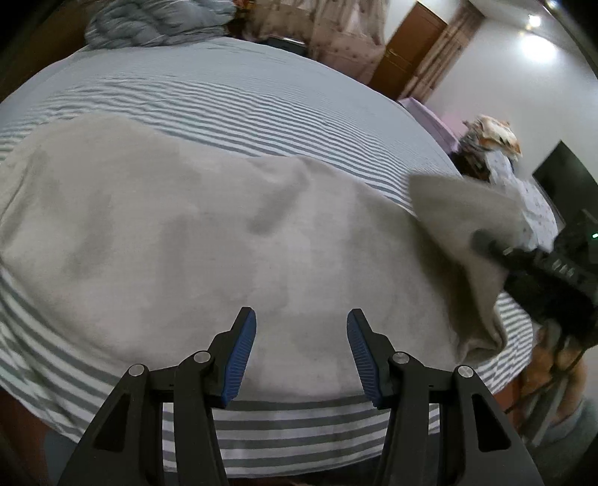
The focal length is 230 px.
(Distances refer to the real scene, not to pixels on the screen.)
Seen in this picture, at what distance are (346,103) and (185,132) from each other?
573mm

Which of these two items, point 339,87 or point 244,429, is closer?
point 244,429

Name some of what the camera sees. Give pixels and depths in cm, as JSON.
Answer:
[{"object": "striped bed", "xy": [232, 100], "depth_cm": 35.7}, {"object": "grey pants", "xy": [179, 239], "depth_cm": 16.4}]

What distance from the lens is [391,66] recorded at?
2413mm

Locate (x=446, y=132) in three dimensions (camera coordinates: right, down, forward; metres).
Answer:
(1.438, -1.180, 1.709)

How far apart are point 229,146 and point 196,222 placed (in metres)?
0.156

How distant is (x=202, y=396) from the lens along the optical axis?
0.056m

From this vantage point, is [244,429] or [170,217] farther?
[170,217]

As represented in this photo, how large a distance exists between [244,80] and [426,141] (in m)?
0.868

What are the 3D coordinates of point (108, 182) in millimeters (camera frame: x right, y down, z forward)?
(-168, -61, 142)

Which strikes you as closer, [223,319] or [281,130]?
[223,319]

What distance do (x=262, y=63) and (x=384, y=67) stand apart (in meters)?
3.116

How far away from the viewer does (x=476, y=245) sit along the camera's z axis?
0.175 metres

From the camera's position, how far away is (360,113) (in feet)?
2.025

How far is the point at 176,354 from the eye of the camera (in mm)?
130

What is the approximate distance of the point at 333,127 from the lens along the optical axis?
1.480ft

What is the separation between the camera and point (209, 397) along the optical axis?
0.061 meters

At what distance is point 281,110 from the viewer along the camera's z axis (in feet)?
1.327
